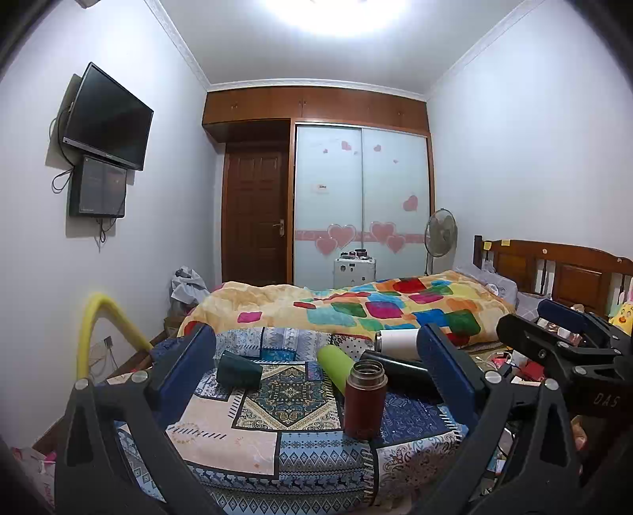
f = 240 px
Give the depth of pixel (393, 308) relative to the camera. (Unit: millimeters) 1030mm
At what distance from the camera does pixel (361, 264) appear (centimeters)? 202.9cm
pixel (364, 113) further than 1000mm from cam yep
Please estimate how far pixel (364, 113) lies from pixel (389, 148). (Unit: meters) 0.468m
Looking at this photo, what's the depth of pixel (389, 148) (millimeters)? 2324mm
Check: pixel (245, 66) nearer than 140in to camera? yep
